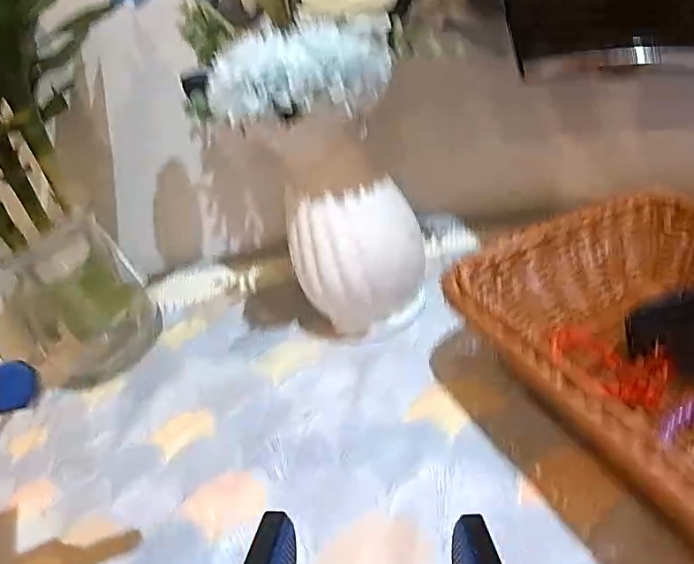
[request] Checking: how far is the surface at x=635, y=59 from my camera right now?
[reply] around 28.4 cm
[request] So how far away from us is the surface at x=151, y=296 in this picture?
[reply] around 53.9 cm
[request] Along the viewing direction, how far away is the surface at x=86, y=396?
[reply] around 46.7 cm
